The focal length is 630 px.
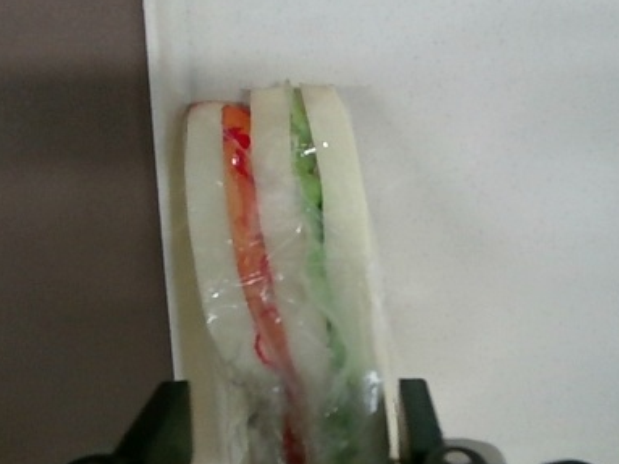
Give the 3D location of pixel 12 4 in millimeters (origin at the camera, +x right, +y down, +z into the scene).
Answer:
(-88, -69, 195)

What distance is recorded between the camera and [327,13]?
0.641ft

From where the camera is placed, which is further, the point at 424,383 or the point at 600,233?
the point at 600,233

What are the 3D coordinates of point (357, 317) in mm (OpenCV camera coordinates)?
(12, 20, 148)

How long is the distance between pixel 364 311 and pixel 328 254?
0.016m

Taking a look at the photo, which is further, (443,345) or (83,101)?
(443,345)

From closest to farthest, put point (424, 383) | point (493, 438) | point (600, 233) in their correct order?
point (424, 383) → point (600, 233) → point (493, 438)

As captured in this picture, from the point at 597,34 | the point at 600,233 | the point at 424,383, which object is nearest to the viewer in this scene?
the point at 424,383

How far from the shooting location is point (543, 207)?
0.216m

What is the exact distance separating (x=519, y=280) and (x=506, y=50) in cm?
8.3

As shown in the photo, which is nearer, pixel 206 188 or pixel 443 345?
pixel 206 188

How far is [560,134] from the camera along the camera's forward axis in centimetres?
20.8

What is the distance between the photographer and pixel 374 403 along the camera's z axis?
14.3cm

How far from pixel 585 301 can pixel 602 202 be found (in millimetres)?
38

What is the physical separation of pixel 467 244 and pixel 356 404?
96 millimetres

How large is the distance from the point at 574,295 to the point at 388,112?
0.099 metres

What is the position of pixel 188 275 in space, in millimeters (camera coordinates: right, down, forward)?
(-40, 14, 219)

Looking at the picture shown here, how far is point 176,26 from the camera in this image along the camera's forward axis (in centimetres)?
19.5

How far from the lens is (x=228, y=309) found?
15.0 cm

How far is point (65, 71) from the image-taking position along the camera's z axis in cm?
20.1

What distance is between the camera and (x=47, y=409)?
23.6 cm

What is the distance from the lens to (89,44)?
7.82 inches

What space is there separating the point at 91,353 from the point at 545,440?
174 millimetres
